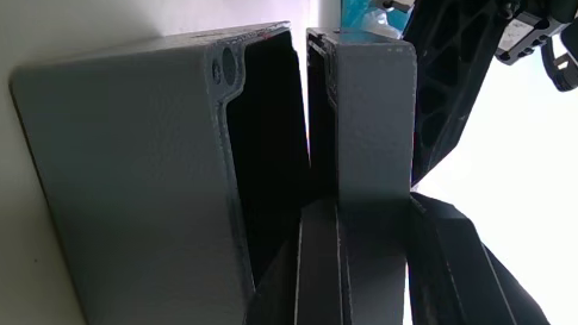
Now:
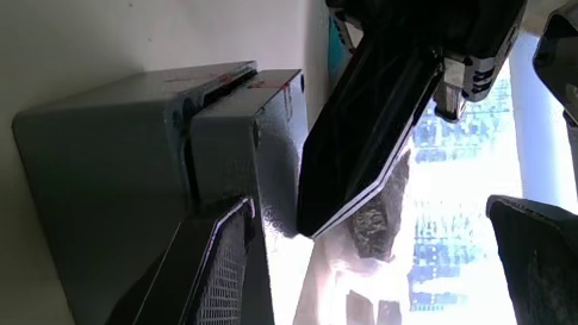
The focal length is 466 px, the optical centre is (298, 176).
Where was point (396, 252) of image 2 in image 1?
hidden
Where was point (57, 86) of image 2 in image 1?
[58, 39]
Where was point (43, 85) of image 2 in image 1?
[41, 36]
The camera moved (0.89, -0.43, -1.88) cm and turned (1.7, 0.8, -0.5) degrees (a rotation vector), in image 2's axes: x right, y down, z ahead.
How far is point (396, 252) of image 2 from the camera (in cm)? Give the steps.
Same point in image 1: hidden, so can't triangulate
Depth by eye: about 52.0 cm
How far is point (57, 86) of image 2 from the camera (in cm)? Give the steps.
Same point in image 1: (58, 39)
Lens distortion: small
Corrected for the turn = (58, 39) rotated by (-1.7, -0.8, 0.5) degrees = (53, 51)
Disparity in y = 51 - 86 = -35 px
Pixels from centre = 51 - 176 = -125 px
Depth = (focal length * move down - pixels from centre * move ahead) / disparity = (466 * (-0.43) - (-125) * (-1.88)) / (-35) = (-200.38 - 235) / (-35) = -435.38 / (-35) = 12.4 cm
